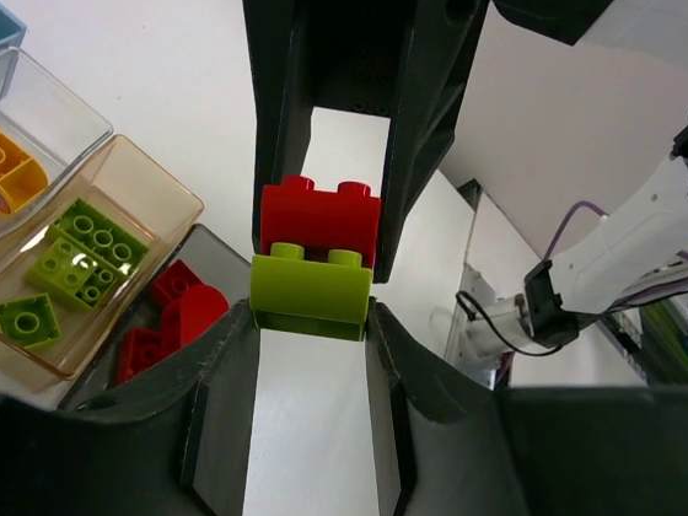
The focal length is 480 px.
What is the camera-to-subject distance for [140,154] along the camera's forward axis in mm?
344

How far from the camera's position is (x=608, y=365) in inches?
37.56

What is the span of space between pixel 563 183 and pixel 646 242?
0.411 m

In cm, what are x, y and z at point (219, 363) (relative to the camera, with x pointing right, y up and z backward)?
(-2.5, -2.1, -9.5)

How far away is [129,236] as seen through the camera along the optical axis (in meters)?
0.356

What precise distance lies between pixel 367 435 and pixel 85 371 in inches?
10.48

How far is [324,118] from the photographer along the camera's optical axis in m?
0.633

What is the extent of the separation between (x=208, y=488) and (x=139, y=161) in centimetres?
31.4

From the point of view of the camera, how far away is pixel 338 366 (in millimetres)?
480

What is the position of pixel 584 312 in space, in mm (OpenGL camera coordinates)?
(259, -59, -522)

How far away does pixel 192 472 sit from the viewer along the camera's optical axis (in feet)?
0.245

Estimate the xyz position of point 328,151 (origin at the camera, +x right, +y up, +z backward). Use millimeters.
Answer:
(-20, 135, -610)

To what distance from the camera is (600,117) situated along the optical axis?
2.373 ft

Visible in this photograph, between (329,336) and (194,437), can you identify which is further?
(329,336)

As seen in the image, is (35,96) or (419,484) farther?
(35,96)

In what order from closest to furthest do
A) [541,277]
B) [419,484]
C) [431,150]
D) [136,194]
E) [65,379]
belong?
[419,484], [431,150], [65,379], [136,194], [541,277]

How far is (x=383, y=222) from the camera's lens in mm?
145

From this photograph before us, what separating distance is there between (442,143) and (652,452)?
0.171 metres

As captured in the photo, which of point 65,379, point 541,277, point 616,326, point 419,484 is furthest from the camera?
point 616,326

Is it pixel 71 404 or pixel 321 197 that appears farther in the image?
pixel 71 404

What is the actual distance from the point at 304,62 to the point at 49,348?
0.268 m

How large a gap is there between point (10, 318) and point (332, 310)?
0.850ft

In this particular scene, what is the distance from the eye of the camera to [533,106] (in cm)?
74.2
